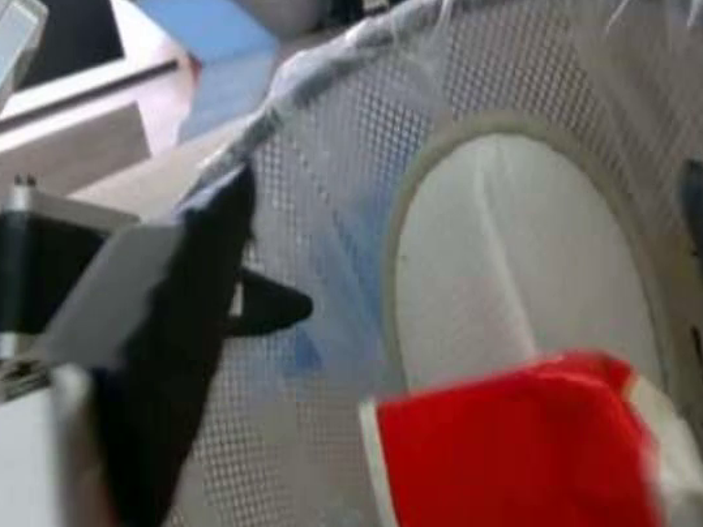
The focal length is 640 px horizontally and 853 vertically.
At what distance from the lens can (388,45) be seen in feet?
0.708

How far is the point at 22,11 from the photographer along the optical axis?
0.613 feet

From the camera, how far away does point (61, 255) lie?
164mm

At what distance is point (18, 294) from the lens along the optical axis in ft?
0.520
